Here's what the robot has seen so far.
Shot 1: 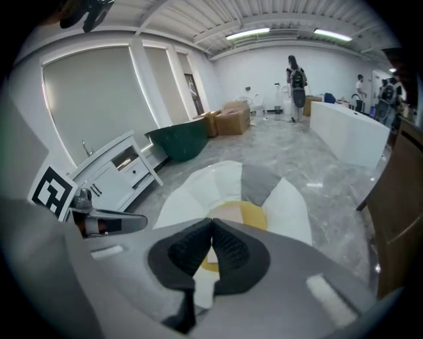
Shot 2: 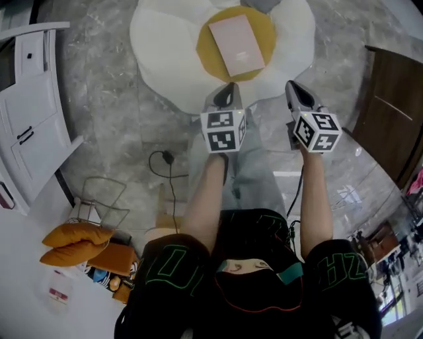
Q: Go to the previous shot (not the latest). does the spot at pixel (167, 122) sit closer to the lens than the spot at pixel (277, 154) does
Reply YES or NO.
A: NO
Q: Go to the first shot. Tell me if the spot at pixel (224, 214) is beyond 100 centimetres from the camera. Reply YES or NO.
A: NO
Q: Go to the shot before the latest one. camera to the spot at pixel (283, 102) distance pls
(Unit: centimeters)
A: 276.2
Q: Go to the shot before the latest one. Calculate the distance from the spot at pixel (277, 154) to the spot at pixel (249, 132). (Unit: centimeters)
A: 104.3
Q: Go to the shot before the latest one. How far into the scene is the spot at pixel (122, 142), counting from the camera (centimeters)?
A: 81.0
